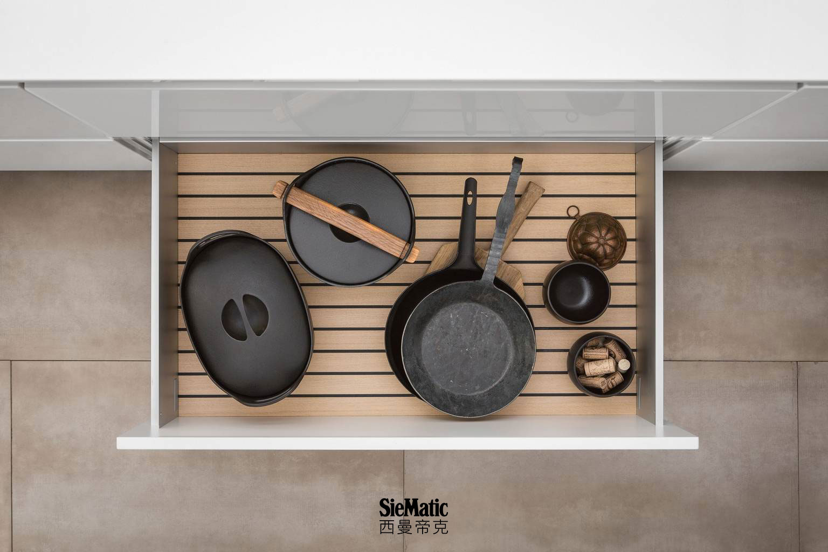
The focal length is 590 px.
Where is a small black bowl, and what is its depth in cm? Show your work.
Position in the image: (577, 353)
Edges: (569, 353), (634, 375)
Size in pixels = √((634 - 569)² + (375 - 353)²) = 69 px
Actual size ≈ 11.8 cm
Distance from the camera = focal length · actual size / size in pixels = 590 · 11.8 / 69 = 100.9 cm
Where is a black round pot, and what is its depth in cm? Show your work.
Position in the image: (357, 200)
Edges: (321, 280), (377, 164)
Size in pixels = √((377 - 321)² + (280 - 164)²) = 129 px
Actual size ≈ 22.0 cm
Distance from the camera = focal length · actual size / size in pixels = 590 · 22.0 / 129 = 100.6 cm
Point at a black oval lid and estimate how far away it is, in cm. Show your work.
Position in the image: (245, 316)
Edges: (217, 232), (275, 400)
Size in pixels = √((275 - 217)² + (400 - 232)²) = 178 px
Actual size ≈ 30.4 cm
Distance from the camera = focal length · actual size / size in pixels = 590 · 30.4 / 178 = 100.8 cm
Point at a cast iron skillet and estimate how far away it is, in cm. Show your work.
Position in the image: (472, 336)
Edges: (452, 413), (519, 160)
Size in pixels = √((519 - 452)² + (413 - 160)²) = 262 px
Actual size ≈ 44.0 cm
Distance from the camera = focal length · actual size / size in pixels = 590 · 44.0 / 262 = 99.1 cm
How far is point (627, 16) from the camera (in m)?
0.699
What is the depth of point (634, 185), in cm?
106.9
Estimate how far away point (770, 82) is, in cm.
72.9
